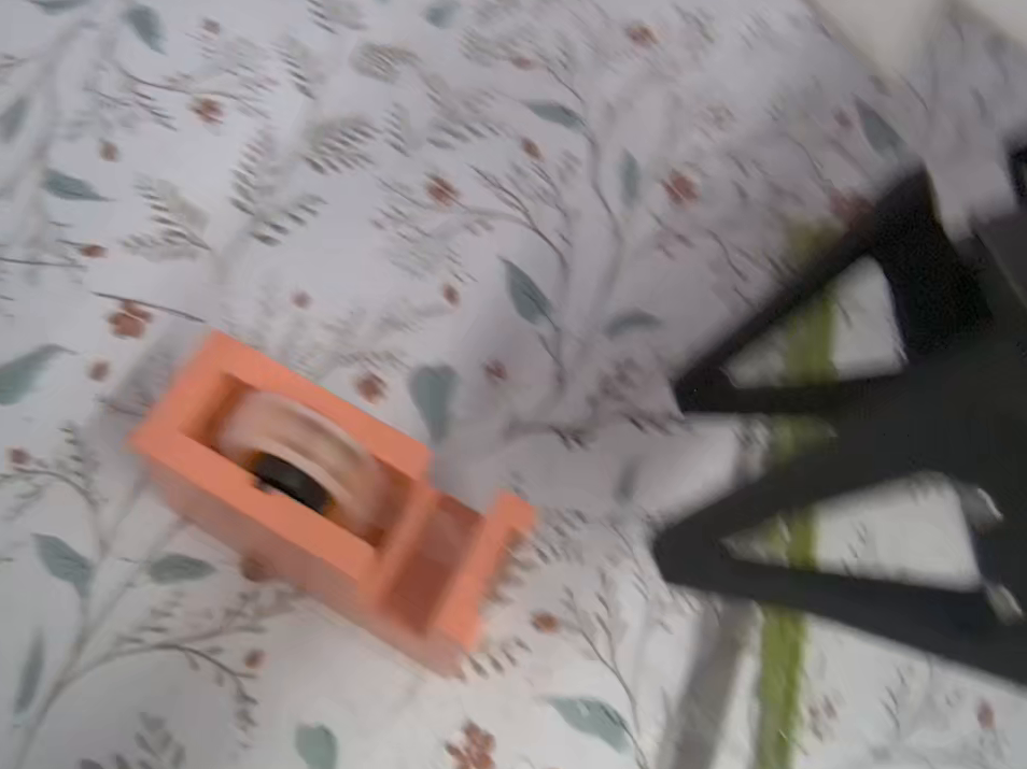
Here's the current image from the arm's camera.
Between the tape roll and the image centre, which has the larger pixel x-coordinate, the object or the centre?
the centre
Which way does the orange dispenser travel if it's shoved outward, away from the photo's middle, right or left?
left
